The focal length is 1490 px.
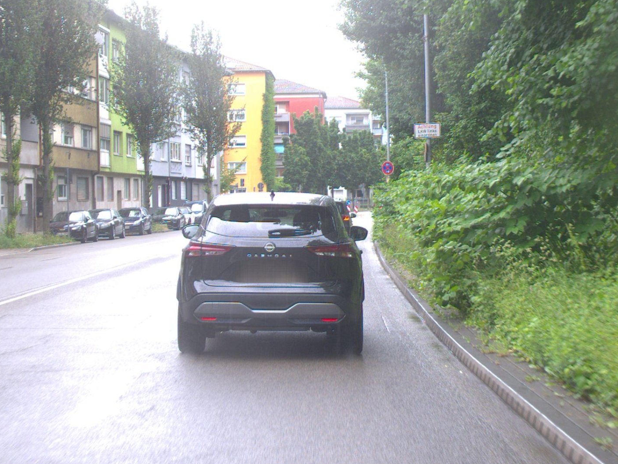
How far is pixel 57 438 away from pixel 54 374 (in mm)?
3458

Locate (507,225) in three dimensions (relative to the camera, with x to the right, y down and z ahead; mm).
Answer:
(2184, -69, 16423)

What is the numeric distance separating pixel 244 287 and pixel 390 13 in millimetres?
33646

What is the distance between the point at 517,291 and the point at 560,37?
10.0ft

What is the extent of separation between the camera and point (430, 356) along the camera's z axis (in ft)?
47.2

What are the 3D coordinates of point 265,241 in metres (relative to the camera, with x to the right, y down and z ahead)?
(-0.40, 0.08, 13.51)

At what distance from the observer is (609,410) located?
980 cm

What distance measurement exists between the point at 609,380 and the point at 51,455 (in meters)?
3.72

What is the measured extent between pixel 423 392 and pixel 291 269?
2176 mm

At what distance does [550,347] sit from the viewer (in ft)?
39.3

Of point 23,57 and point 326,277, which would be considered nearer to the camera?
point 326,277

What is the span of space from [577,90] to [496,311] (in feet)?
7.81

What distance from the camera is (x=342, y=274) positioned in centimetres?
1359

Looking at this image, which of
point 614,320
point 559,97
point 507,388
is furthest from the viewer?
point 559,97

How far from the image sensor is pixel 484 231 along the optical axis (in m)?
17.9

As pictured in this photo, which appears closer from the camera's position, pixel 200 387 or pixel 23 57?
pixel 200 387

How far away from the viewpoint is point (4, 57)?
53.2 meters

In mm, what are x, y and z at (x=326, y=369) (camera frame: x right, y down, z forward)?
(162, 1240, 13558)

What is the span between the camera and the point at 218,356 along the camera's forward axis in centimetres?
1433

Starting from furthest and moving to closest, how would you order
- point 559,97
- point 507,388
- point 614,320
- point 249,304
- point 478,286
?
1. point 478,286
2. point 559,97
3. point 249,304
4. point 507,388
5. point 614,320

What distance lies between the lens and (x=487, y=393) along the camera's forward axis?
11.9m

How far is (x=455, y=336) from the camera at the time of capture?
16.3 metres

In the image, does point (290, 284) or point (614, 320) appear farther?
point (290, 284)
